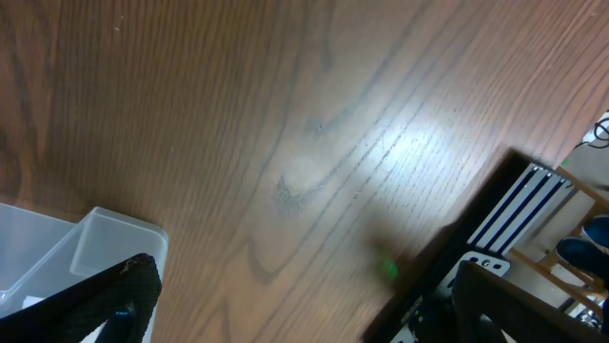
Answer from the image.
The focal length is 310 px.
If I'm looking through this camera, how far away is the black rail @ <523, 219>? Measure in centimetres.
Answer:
Estimated at 31.7 centimetres.
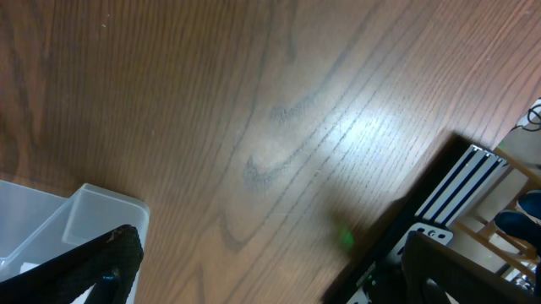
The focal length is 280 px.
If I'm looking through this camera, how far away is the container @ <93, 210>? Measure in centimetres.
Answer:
Estimated at 27.7 centimetres.
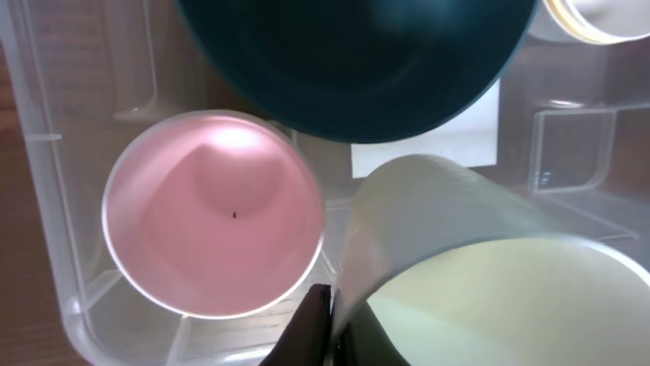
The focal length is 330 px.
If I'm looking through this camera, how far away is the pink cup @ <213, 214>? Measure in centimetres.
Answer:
Estimated at 19.4 centimetres.
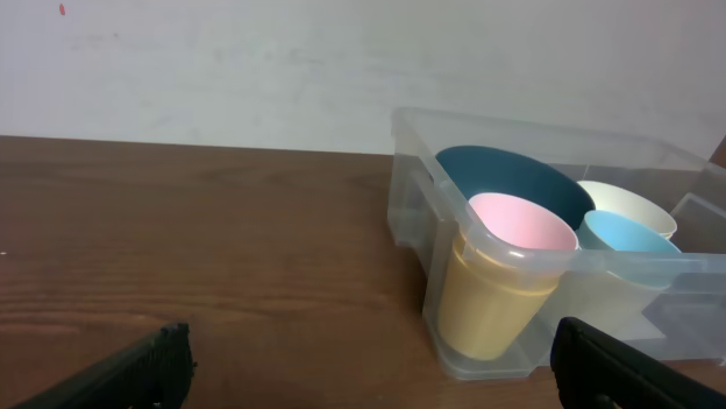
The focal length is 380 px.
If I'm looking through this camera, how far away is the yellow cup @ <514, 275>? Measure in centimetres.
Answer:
Estimated at 22.8 centimetres.
